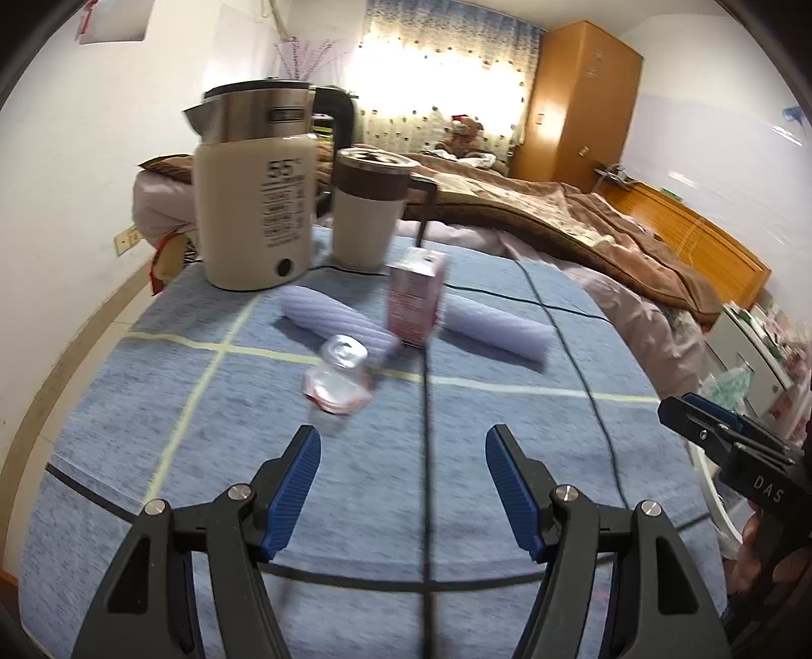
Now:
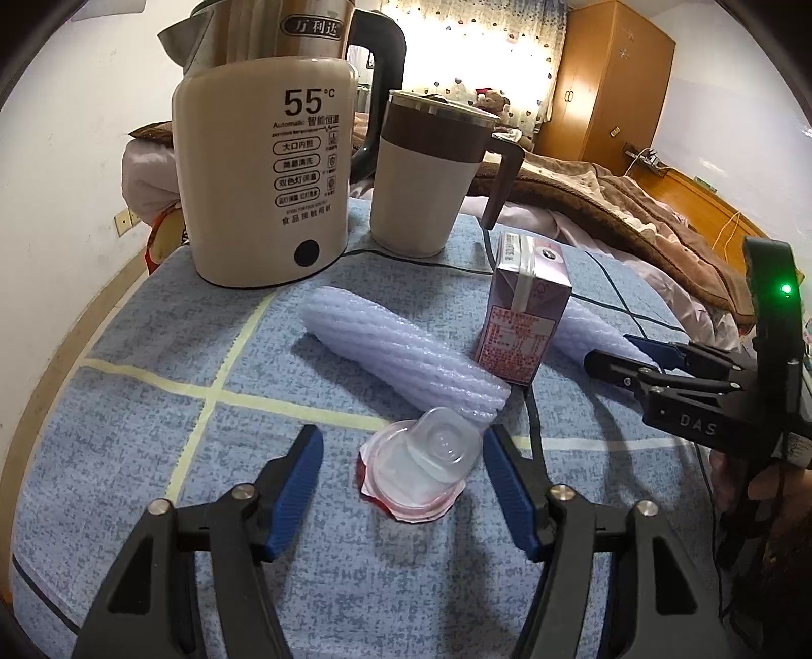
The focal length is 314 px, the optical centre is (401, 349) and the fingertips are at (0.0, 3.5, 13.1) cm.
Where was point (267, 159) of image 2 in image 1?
[257, 206]
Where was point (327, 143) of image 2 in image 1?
[297, 194]
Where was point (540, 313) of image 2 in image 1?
[415, 293]
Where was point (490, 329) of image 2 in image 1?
[390, 305]
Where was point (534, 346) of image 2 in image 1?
[417, 316]
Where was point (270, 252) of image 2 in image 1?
[259, 266]
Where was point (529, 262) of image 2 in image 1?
[408, 263]
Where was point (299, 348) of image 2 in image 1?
[277, 323]
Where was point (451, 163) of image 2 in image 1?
[383, 203]
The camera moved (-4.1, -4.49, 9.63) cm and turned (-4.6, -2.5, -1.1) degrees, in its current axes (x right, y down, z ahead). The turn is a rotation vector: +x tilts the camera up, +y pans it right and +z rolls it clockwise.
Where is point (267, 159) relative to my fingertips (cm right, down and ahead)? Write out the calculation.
In image 1: (257, 206)
Lens distortion: too large to triangulate
Estimated depth ≈ 14.4 cm
Right of the camera ≈ -7.7 cm
Down from the camera ≈ -11.0 cm
Offset = (right, down, depth) - fingertips = (-7.7, -11.0, 14.4) - (0.0, 3.5, 13.1) = (-7.7, -14.5, 1.3) cm
Between the fingers? no
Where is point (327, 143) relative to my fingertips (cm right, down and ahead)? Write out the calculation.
In image 1: (297, 194)
Lens distortion: too large to triangulate
Estimated depth ≈ 16.1 cm
Right of the camera ≈ -4.6 cm
Down from the camera ≈ -12.9 cm
Offset = (right, down, depth) - fingertips = (-4.6, -12.9, 16.1) - (0.0, 3.5, 13.1) = (-4.6, -16.4, 3.0) cm
Between the fingers? no
